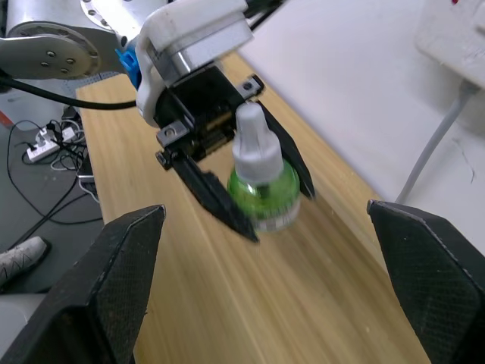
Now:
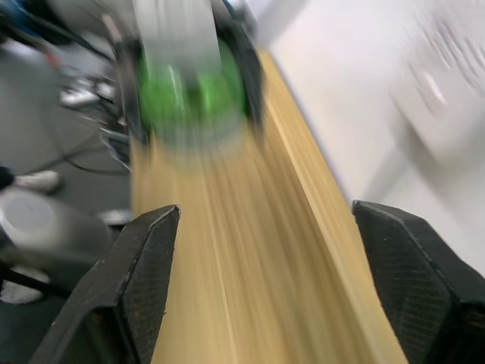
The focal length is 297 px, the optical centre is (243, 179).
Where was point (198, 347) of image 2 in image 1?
out of view
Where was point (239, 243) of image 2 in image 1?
[266, 306]
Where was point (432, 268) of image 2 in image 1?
on the gripper
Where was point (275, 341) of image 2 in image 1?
out of view
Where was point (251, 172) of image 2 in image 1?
hidden
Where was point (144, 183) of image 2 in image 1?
hidden
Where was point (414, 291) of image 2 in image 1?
on the gripper
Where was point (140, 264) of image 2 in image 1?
on the gripper
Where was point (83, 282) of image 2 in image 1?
on the gripper
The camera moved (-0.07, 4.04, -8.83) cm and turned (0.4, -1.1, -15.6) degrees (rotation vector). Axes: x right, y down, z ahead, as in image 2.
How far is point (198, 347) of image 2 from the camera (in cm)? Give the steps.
Match in image 1: out of view, so can't triangulate
Depth ≈ 27.6 cm
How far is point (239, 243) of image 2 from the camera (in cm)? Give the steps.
Match in image 1: (266, 306)
Lens distortion: small
Corrected for the turn = (266, 306) rotated by (-0.4, 1.1, 15.6) degrees = (236, 311)
Disparity in y = 311 - 243 = 68 px
Pixels from centre = 311 - 179 = 132 px
Depth = (focal length * move down - pixels from centre * move ahead) / disparity = (297 * 4.04 - 132 * (-8.83)) / 68 = (1199.88 - (-1165.56)) / 68 = 2365.44 / 68 = 34.8 cm
